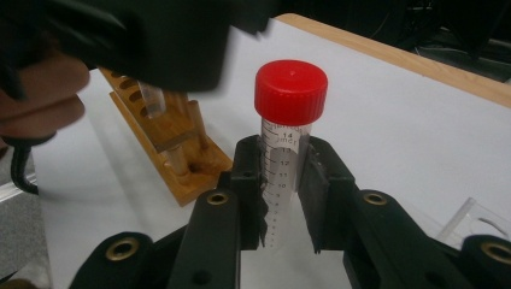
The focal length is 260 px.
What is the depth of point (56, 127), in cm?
13.4
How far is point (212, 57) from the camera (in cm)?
7.1
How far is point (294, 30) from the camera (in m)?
0.538
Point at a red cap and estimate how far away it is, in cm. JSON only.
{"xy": [292, 81], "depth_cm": 6.6}
